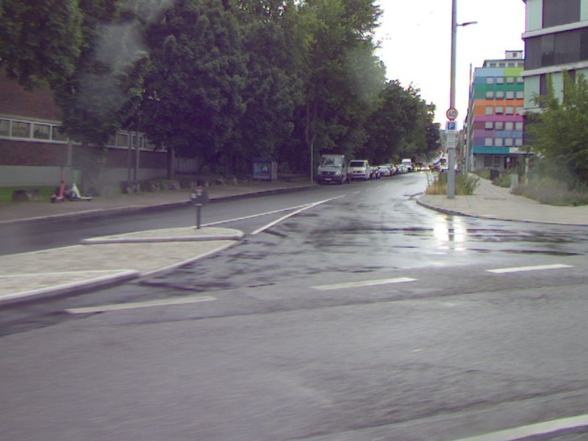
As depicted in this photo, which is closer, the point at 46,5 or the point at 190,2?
the point at 46,5

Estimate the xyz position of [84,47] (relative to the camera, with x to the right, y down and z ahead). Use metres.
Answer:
(-8.19, -6.47, 26.44)

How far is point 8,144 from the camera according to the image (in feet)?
99.3

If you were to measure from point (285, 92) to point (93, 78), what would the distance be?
19.0 m

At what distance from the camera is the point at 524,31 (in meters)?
70.1

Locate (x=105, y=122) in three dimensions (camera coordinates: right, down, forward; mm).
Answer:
(-7412, -3672, 26823)

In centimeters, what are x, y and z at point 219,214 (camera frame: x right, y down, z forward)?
(-204, -15, 1893)

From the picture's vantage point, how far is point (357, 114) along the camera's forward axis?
7566cm

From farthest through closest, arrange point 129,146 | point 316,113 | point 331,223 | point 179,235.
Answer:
point 316,113
point 129,146
point 331,223
point 179,235

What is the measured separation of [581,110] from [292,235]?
20.9m

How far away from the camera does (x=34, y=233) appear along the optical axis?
1389 centimetres

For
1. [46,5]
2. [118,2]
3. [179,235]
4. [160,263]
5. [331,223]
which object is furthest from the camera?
[118,2]

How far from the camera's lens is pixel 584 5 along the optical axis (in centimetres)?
6475

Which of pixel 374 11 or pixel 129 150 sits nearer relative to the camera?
pixel 129 150

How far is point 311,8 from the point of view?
58760 mm

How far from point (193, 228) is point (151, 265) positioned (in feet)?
13.6

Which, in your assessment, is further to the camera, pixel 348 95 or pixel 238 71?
pixel 348 95

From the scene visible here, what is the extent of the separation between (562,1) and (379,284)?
215 ft

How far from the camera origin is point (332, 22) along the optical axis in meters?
59.7

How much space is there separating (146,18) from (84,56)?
7.47 m

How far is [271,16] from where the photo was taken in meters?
50.0

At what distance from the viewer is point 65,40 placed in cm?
2079

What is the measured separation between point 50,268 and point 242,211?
460 inches
